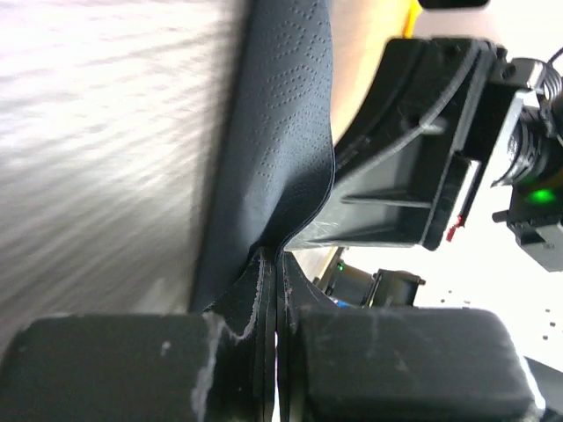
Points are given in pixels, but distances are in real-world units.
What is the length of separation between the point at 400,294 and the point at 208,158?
460 mm

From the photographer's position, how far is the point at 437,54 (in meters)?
0.154

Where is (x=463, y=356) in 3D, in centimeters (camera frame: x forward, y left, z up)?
(3.1, -1.7, -1.3)

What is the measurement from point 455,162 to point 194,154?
12.4 centimetres

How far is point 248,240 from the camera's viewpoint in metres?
0.132

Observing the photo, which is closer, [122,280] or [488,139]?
[122,280]

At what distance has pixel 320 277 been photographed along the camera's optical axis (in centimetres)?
51.5

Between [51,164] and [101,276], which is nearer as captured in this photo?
[51,164]

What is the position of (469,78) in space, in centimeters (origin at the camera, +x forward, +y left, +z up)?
(15.0, -8.2, 5.9)

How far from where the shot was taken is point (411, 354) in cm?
3.1

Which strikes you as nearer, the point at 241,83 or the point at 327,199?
the point at 241,83

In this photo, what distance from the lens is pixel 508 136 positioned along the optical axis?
6.31 inches

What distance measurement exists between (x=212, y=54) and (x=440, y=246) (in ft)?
0.466

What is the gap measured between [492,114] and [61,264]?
0.582 ft

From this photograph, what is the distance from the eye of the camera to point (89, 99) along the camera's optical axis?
0.213 ft

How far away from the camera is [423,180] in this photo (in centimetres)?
17.2

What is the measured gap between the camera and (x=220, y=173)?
4.68 inches
